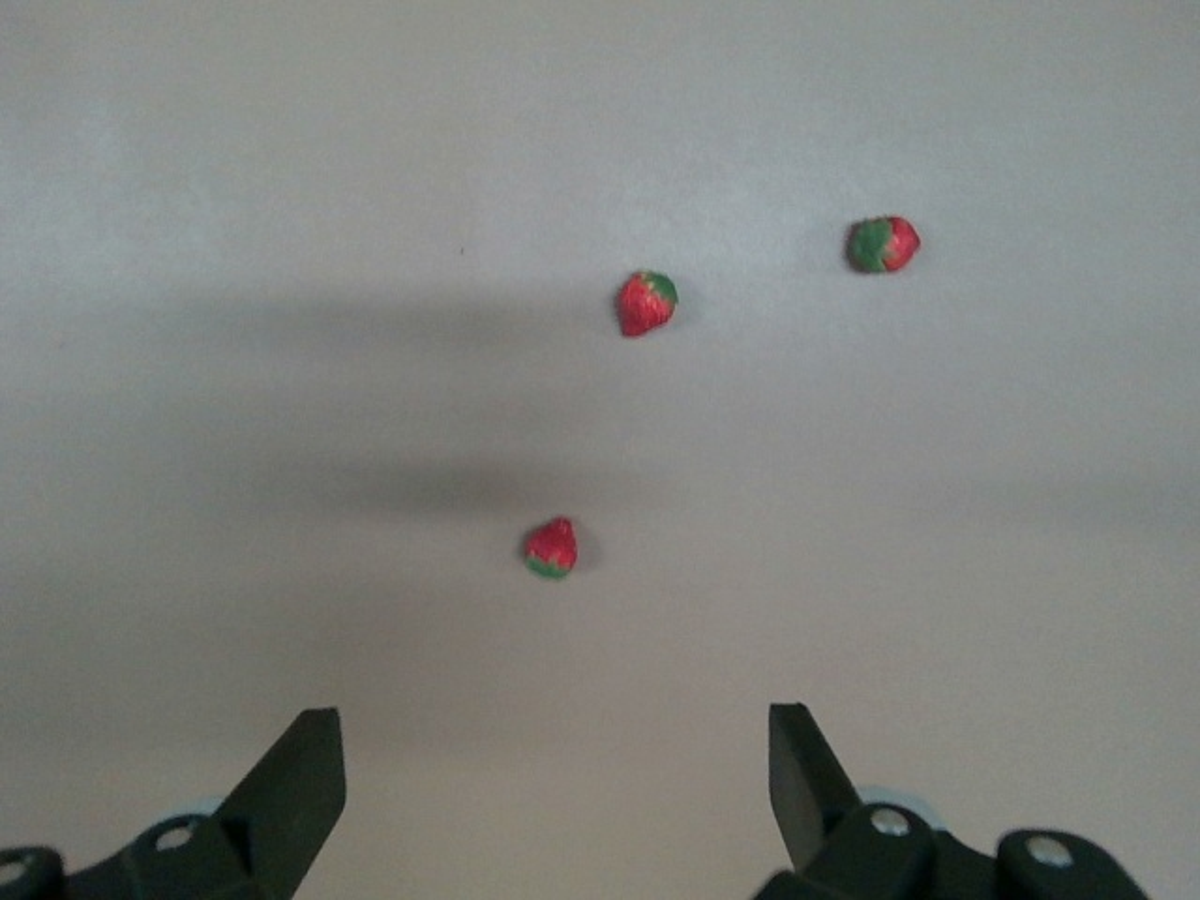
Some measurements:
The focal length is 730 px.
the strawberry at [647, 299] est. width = 0.032 m
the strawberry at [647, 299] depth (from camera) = 0.391 m
